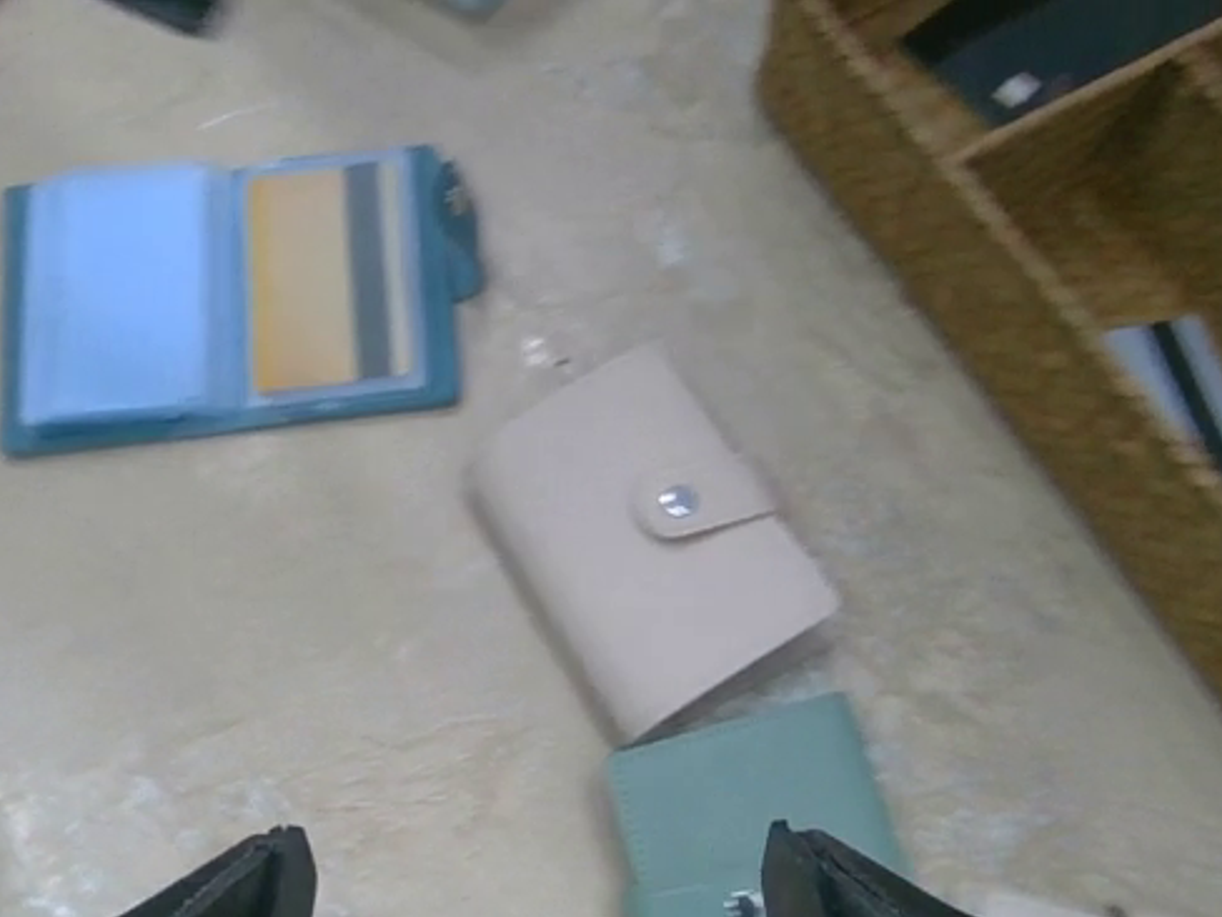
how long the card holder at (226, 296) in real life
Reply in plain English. The length of the card holder at (226, 296) is about 16.8 centimeters.
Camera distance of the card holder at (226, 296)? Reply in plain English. The card holder at (226, 296) has a depth from the camera of 38.4 centimeters.
